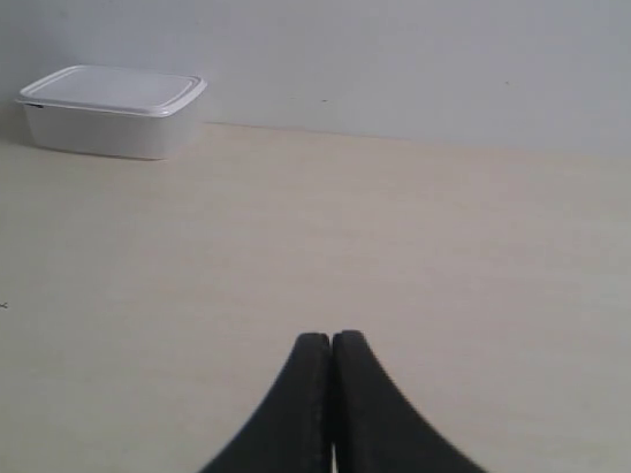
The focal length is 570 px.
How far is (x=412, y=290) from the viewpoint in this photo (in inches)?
17.65

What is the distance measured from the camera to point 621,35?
58.5cm

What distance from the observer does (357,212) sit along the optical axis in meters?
0.546

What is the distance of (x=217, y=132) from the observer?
0.689 metres

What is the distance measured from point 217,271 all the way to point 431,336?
0.580ft

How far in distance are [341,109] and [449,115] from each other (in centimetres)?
12.9

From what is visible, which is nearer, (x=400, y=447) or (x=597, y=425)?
(x=400, y=447)

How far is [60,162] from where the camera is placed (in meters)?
0.610

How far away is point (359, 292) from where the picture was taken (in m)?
0.444

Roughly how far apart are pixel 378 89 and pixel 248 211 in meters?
0.235

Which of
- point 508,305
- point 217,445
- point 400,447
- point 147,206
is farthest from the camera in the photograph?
point 147,206

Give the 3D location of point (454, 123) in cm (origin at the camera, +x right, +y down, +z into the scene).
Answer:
(16.5, -13.4, 67.0)

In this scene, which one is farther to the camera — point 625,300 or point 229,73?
point 229,73

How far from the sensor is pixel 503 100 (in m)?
0.644

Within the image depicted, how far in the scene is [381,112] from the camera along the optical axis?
67.6 cm

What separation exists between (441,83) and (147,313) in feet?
1.375

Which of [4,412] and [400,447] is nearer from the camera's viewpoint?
[400,447]

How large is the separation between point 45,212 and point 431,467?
53.0 centimetres

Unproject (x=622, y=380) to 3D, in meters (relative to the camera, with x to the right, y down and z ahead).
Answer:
(0.201, 0.094, 0.377)

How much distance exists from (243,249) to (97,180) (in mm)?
198

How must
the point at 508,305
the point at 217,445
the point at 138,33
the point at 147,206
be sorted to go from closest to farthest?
1. the point at 217,445
2. the point at 508,305
3. the point at 147,206
4. the point at 138,33

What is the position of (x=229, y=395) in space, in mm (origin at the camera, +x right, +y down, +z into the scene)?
(-53, 98, 358)

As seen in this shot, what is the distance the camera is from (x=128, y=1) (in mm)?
652
